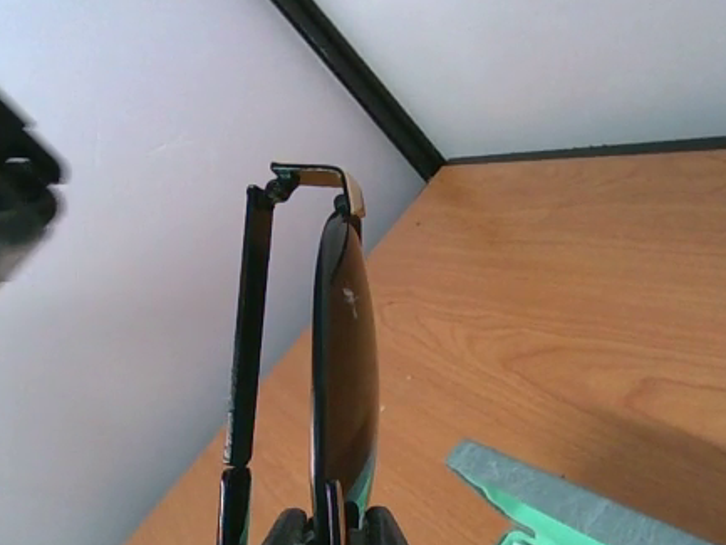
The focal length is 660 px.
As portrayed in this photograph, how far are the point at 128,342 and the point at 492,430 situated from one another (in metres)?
0.458

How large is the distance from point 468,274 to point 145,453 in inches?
17.24

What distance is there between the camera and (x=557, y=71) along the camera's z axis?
1.890ft

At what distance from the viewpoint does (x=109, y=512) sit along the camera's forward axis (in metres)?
0.736

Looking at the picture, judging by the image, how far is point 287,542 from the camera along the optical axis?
0.077 metres

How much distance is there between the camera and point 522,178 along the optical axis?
64.6 cm

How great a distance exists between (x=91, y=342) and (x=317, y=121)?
369mm

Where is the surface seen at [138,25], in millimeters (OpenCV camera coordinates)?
(-240, -263, 700)

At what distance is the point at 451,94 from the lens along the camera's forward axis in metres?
0.719

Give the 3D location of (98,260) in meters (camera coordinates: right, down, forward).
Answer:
(-0.291, -0.013, 0.706)

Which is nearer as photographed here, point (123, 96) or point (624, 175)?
point (624, 175)

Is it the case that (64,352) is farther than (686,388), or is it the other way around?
(64,352)

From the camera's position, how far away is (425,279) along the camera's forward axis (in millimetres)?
639

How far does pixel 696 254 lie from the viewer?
42.5 centimetres

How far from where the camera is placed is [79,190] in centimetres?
68.9

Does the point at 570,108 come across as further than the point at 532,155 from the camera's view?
No

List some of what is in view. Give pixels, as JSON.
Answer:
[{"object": "dark lens", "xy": [344, 346]}]

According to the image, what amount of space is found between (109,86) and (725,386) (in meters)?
0.629
